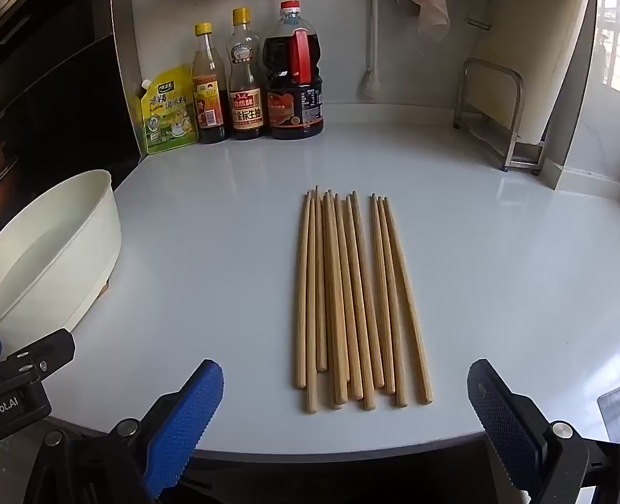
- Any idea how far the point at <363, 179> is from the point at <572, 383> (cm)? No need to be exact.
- Approx. 33 centimetres.
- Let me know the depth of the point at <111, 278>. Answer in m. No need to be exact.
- Approx. 0.28 metres.
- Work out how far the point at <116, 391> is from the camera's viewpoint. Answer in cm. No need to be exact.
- Approx. 18 centimetres.
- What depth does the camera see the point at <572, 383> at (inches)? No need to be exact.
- Approx. 6 inches.
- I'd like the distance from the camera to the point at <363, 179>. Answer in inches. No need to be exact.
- Approx. 15 inches.
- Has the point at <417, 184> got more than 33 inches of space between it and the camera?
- No.
